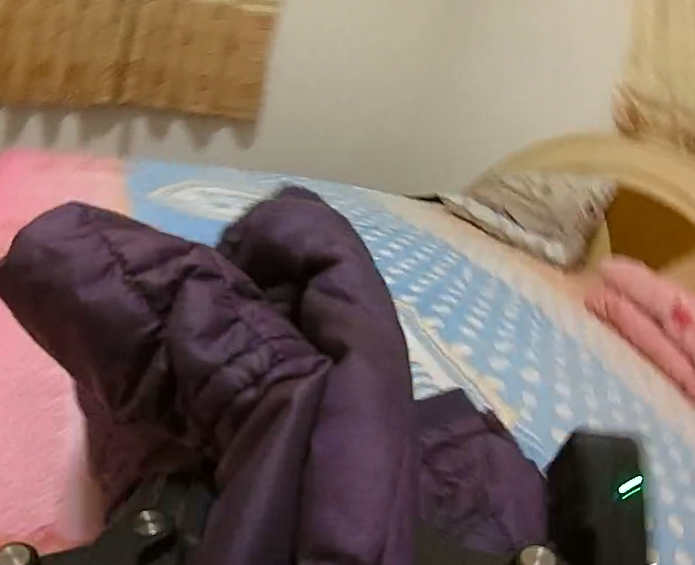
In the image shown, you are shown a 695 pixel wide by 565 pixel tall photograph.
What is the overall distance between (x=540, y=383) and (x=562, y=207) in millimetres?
1101

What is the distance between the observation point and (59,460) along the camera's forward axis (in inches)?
10.03

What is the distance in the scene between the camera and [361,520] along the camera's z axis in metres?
0.069

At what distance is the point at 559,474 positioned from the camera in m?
0.172

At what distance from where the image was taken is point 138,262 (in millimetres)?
99

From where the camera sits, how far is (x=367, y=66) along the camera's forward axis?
2.203m

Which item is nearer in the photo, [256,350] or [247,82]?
[256,350]

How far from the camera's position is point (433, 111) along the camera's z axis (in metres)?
2.431

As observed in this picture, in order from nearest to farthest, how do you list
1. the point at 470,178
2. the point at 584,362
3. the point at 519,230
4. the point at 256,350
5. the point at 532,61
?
1. the point at 256,350
2. the point at 584,362
3. the point at 519,230
4. the point at 532,61
5. the point at 470,178

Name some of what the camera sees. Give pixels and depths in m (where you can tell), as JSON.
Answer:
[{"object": "purple padded jacket", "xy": [261, 351], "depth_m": 0.092}, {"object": "blue dotted sheet", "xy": [513, 336], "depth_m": 0.717}, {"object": "headboard", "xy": [684, 218]}]

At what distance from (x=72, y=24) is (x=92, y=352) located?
2.058 m

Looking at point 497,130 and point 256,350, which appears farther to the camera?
point 497,130

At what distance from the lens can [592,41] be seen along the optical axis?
144.6 centimetres

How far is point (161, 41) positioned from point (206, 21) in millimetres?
219

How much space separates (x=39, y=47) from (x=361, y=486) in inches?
83.58

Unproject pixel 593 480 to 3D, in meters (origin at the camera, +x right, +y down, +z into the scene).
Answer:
(0.110, 0.081, 0.162)

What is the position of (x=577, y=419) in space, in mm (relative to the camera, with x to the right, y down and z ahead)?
(317, 172, 534)

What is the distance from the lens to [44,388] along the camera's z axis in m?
0.310
